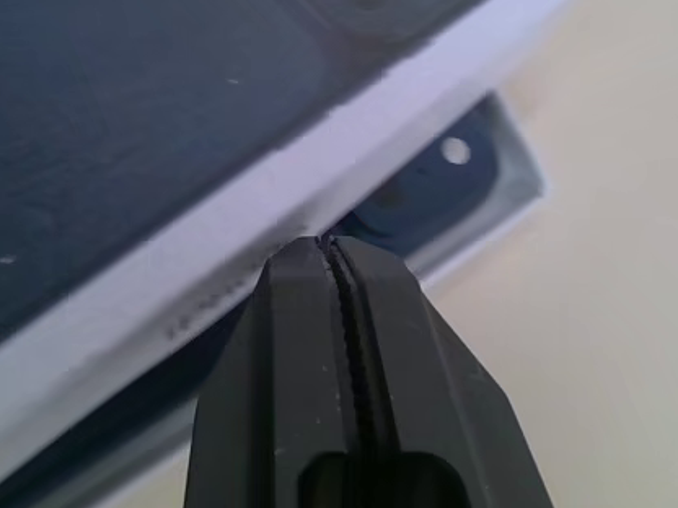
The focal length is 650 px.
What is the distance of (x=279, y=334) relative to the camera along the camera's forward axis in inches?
2.70

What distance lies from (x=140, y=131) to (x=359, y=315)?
0.137 feet

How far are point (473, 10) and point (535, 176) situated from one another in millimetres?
49

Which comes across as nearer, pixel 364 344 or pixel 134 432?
pixel 364 344

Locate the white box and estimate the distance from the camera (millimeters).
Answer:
(527, 171), 150 millimeters

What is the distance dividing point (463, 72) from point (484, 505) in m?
0.074

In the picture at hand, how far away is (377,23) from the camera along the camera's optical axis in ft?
0.352

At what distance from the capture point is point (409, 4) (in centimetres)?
11.1

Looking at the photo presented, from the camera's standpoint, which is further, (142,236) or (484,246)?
(484,246)

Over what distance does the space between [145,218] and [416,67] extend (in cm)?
5.2

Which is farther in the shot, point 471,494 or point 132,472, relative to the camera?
point 132,472

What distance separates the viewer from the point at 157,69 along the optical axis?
0.303 feet

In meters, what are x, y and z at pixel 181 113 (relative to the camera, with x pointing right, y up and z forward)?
(-0.023, 0.021, 0.091)

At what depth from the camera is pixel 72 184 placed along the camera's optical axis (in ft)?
0.276

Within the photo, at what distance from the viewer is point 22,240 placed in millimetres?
80

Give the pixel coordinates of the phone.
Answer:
(419, 178)

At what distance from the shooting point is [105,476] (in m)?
0.100

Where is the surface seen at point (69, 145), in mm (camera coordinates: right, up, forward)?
(-37, 15, 85)

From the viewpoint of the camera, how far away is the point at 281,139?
0.312 ft
